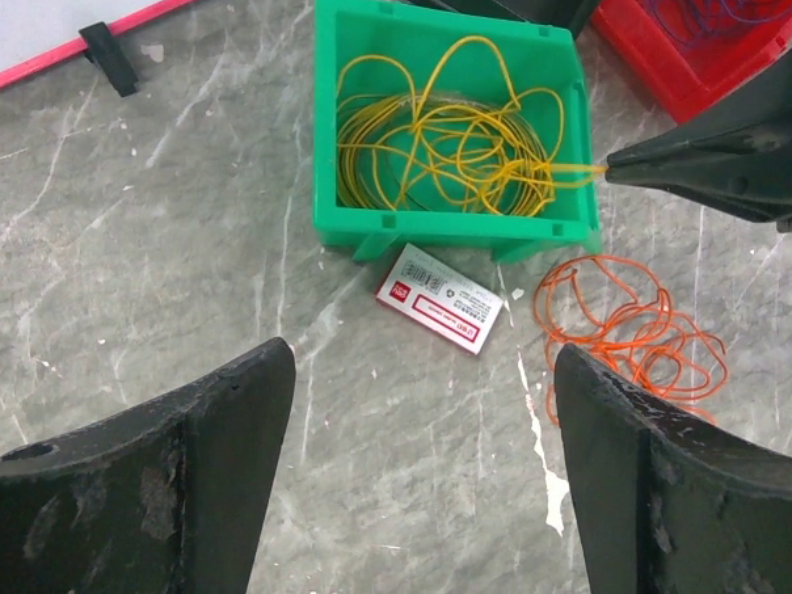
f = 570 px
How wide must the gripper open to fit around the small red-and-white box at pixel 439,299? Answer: Just about 4 centimetres.
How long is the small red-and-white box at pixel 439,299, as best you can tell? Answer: That's around 7 centimetres.
